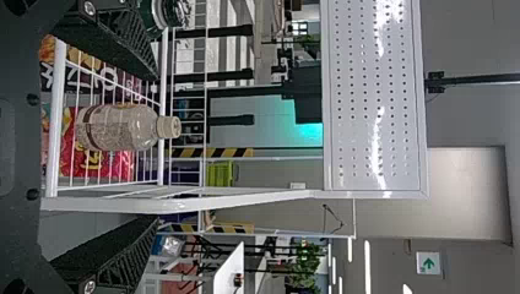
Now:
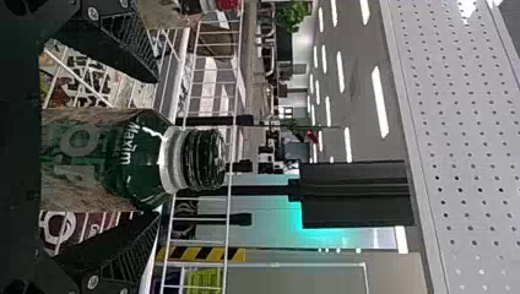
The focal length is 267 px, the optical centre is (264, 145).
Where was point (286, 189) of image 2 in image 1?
[280, 89]
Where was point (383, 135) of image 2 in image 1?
hidden
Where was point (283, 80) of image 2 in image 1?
out of view
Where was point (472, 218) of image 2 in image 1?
[354, 64]
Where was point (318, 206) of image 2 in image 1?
[307, 103]
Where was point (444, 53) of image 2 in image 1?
out of view
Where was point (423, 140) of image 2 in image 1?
[332, 15]
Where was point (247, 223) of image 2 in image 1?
[250, 123]
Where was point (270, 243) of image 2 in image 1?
[274, 143]
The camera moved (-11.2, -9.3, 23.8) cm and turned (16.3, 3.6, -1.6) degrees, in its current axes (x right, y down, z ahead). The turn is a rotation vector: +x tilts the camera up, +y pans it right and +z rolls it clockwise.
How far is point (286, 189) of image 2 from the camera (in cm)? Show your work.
Match in image 1: (280, 89)
Lens distortion: small
With the camera's turn undone = (280, 89) rotated by (-16.3, -3.6, 1.6) degrees = (263, 166)
Shift in x = 263 - 286 = -23 px
Pixels from centre = 263 - 264 = -1 px
Depth = (focal length * move right - pixels from centre * move ahead) / shift = (267 * (-11.2) - (-1) * 23.8) / (-23) = (-2990.4 - (-23.8)) / (-23) = -2966.6 / (-23) = 129.0 cm
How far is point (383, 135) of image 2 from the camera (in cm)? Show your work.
Match in image 1: hidden, so can't triangulate
Estimated depth: about 428.7 cm
